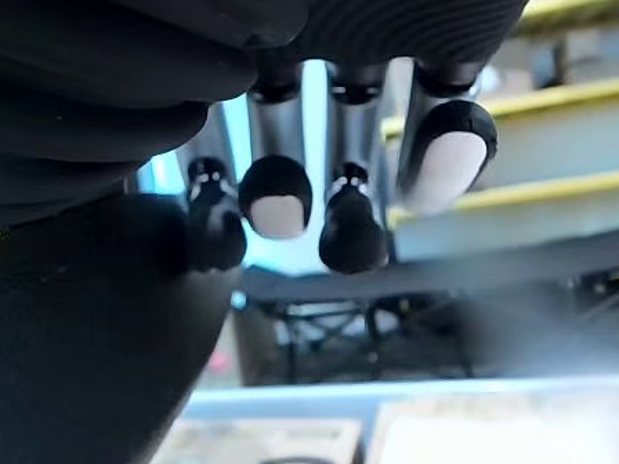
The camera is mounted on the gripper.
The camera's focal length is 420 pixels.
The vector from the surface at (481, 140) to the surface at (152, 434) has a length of 0.099 metres.
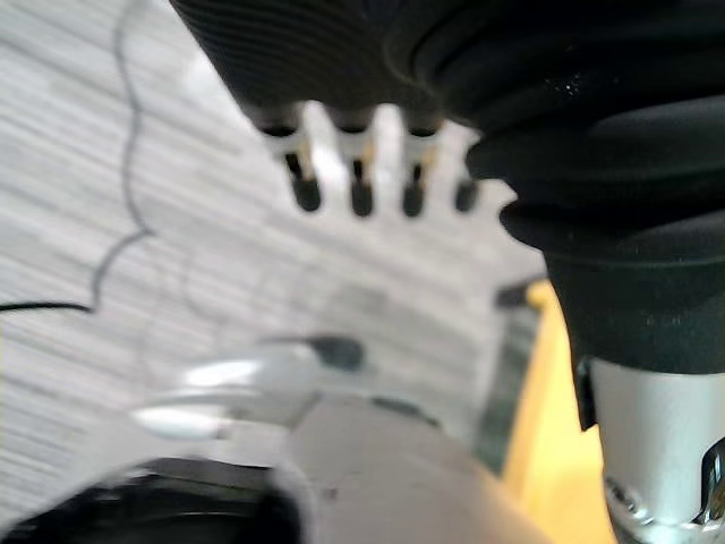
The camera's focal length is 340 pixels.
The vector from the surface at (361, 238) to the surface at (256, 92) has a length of 0.536 metres.
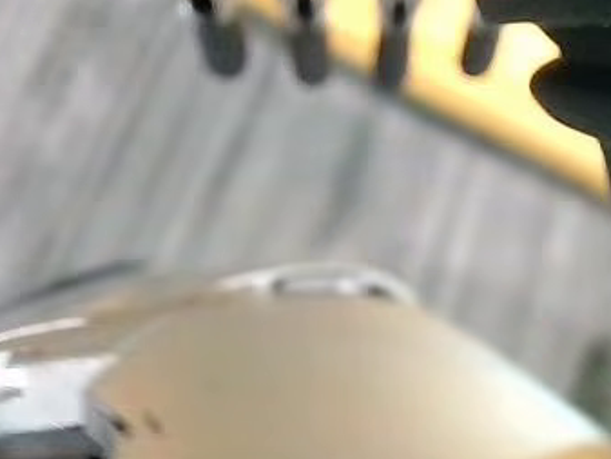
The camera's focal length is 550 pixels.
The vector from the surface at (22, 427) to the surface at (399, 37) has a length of 0.149 metres.
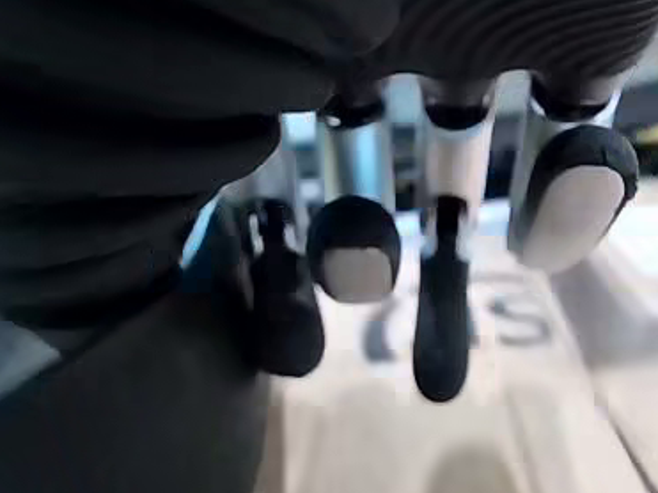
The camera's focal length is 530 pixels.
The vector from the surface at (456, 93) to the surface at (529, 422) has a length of 0.093 metres.
